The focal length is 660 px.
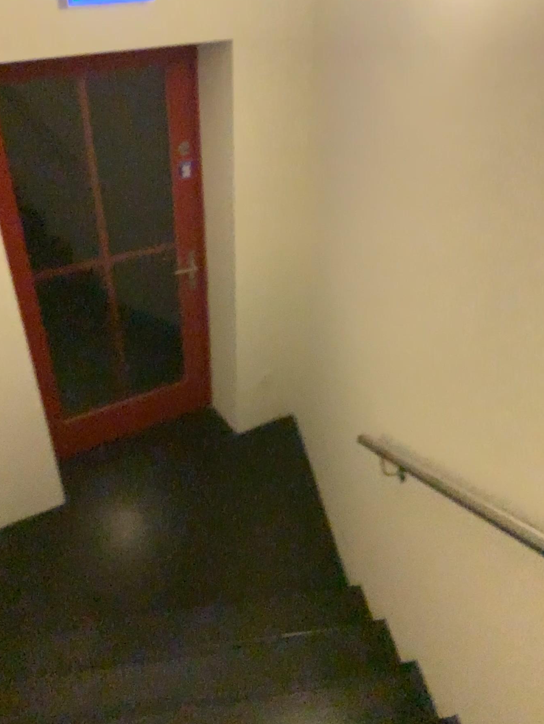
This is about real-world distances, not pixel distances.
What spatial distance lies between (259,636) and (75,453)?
5.29 ft

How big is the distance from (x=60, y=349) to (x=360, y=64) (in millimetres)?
2441

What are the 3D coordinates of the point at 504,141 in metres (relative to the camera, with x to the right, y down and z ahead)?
(0.49, -0.46, 1.39)

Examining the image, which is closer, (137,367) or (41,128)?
(41,128)

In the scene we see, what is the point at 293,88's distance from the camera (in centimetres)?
287

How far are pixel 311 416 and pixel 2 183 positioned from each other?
6.13 ft

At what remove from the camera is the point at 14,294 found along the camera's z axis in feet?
8.70

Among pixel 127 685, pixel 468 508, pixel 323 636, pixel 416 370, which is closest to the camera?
pixel 468 508

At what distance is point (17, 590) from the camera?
9.38 feet

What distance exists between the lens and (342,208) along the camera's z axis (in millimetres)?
2651

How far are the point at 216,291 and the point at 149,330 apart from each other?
4.09ft

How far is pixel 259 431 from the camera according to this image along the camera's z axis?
3.89 m

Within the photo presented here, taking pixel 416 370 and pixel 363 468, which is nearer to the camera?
pixel 416 370

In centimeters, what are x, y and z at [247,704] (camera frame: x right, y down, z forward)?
(-8, 110, 210)

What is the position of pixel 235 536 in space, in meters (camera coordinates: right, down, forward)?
(-0.18, 0.85, 3.22)

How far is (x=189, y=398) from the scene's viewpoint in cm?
394

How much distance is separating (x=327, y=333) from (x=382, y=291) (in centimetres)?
80

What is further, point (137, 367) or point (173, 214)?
point (137, 367)

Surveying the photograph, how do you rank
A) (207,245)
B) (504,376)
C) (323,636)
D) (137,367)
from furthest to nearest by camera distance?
(137,367) → (207,245) → (323,636) → (504,376)

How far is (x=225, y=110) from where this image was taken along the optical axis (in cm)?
280

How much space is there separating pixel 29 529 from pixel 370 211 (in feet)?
7.32

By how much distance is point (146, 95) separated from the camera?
4.02 metres

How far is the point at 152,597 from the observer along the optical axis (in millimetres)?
2825
